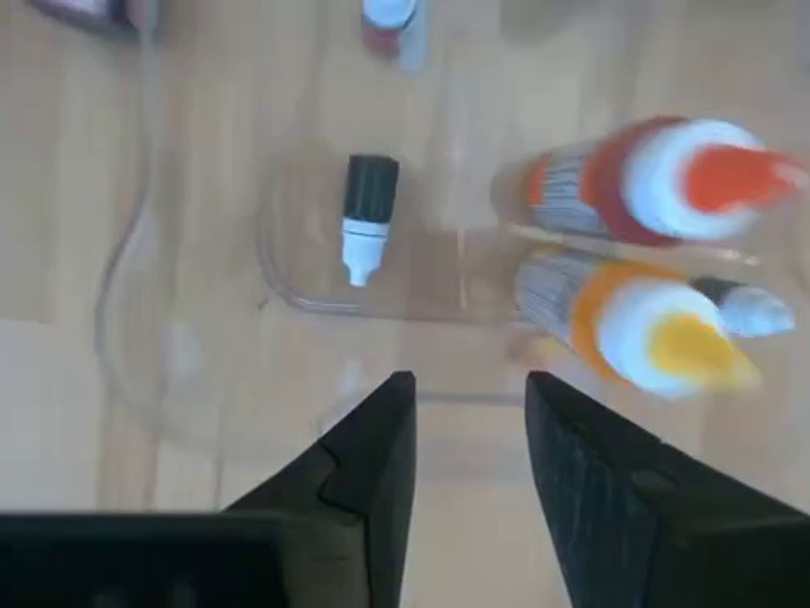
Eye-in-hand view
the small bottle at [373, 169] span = 4.9 centimeters.
